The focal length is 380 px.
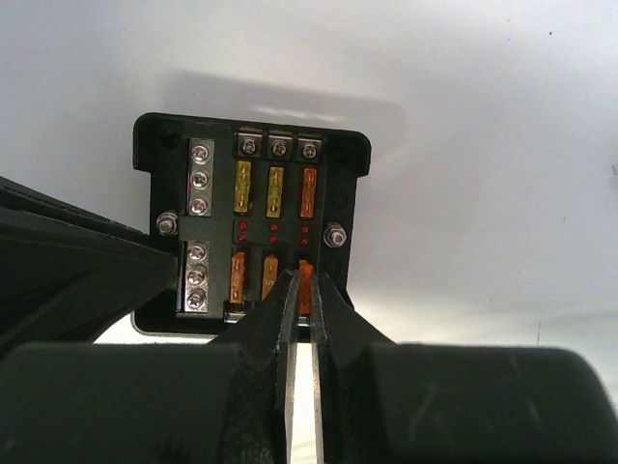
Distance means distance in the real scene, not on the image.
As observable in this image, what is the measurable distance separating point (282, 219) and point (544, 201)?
13.4 centimetres

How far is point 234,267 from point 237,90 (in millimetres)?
79

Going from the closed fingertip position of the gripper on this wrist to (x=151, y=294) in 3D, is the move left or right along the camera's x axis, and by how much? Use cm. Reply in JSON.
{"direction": "left", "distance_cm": 5.4}

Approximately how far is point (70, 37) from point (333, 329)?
167 mm

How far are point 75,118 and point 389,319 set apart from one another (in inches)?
6.82

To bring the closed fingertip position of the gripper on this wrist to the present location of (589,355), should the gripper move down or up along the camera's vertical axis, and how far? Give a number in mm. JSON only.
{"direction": "down", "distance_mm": 48}

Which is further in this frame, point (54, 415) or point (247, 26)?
point (247, 26)

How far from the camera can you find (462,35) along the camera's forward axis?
0.172 meters

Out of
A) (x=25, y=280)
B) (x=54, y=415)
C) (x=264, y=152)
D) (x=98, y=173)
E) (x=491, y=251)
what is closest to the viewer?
(x=54, y=415)

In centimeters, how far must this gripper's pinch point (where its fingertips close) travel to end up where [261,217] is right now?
2.9

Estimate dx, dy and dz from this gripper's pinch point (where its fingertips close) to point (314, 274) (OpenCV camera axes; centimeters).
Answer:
(0.7, -0.3, -0.9)

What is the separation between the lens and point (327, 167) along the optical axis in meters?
0.153

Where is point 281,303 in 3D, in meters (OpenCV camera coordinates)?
(-0.009, 0.019, 0.107)

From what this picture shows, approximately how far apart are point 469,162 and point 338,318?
125 millimetres

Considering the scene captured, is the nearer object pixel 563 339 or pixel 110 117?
pixel 110 117

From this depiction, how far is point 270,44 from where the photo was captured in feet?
0.547

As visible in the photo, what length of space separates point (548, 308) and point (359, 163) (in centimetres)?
13.5

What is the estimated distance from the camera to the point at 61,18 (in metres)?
0.158

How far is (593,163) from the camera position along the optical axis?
7.40 inches

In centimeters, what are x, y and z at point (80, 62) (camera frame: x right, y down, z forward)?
(-10.0, -7.4, 16.1)

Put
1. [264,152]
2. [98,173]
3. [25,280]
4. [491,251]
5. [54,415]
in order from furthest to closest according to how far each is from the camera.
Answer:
[491,251] → [98,173] → [264,152] → [25,280] → [54,415]

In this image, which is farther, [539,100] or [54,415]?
[539,100]

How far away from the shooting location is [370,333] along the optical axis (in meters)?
0.085

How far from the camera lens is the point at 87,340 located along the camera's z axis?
12.2cm

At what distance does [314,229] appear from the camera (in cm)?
15.5

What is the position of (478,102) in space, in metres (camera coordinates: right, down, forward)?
(0.079, -0.062, 0.178)

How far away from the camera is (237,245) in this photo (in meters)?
0.154
